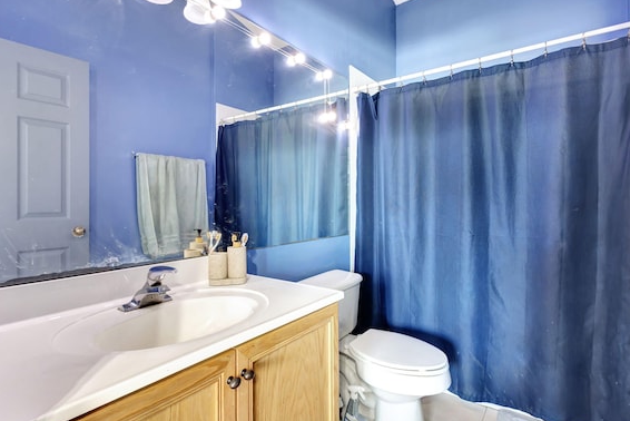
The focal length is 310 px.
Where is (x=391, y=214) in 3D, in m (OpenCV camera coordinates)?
(0.46, 0.02, 1.82)

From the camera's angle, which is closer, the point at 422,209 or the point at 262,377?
the point at 262,377

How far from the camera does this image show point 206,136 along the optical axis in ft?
3.93

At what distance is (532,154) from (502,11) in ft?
4.04

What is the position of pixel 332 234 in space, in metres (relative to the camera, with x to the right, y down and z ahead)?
(0.11, 0.15, 1.89)

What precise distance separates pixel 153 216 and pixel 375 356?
3.47 ft

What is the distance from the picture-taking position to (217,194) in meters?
1.22

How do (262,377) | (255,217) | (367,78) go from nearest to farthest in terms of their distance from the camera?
1. (262,377)
2. (255,217)
3. (367,78)

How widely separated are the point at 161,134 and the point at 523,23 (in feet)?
7.57

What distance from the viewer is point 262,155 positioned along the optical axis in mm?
1453

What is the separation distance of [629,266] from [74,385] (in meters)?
1.89

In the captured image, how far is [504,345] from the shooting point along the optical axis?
1556mm

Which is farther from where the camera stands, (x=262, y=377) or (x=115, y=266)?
(x=115, y=266)

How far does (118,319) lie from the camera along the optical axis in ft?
2.66

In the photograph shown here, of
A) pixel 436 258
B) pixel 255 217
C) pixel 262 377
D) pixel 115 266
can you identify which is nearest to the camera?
pixel 262 377

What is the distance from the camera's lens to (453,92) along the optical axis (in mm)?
1632

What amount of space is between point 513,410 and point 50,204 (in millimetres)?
2158

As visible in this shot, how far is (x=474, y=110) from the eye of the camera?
159cm

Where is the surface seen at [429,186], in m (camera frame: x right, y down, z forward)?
(0.64, -0.14, 1.71)

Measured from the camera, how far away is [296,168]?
166 cm

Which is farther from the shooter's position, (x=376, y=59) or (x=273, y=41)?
(x=376, y=59)

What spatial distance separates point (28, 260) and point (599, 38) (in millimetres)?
2746

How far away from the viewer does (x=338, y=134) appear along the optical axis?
193cm
